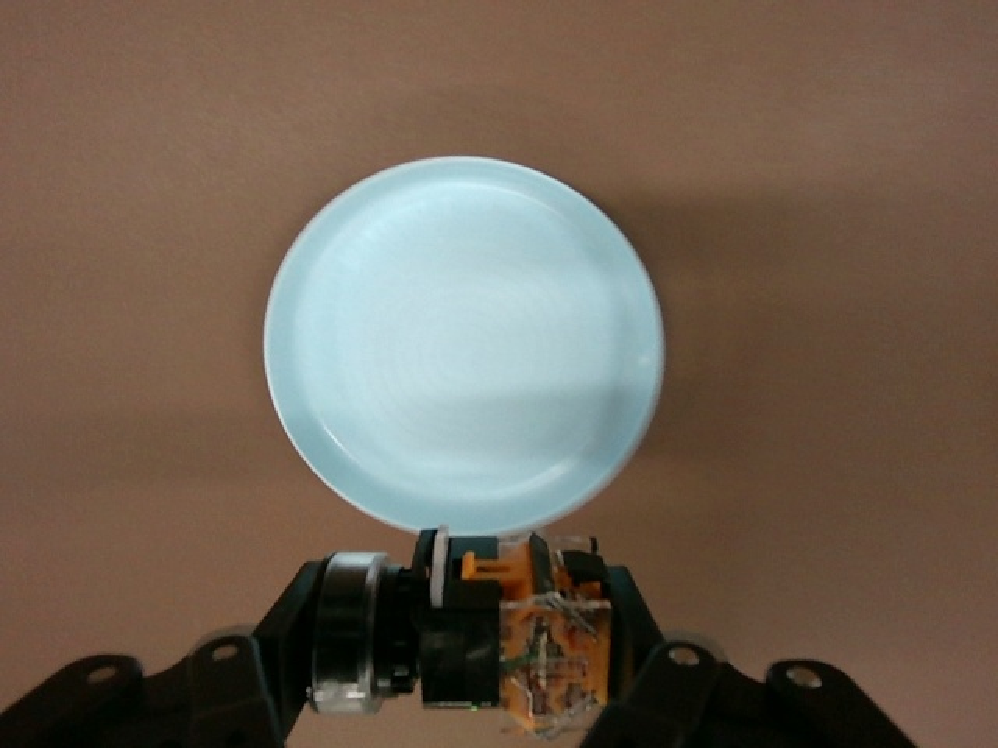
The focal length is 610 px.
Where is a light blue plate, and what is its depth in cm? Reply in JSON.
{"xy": [465, 343], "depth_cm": 29.7}
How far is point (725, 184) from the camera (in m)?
0.282
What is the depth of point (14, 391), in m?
0.303
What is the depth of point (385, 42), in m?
0.259
